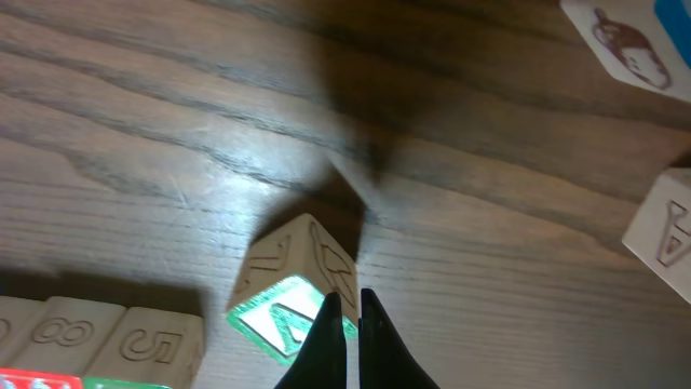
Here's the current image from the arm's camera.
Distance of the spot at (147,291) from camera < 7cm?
No.
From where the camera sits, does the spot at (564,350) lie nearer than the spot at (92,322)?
No.
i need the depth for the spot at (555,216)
11.9cm.
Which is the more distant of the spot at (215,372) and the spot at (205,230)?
The spot at (215,372).
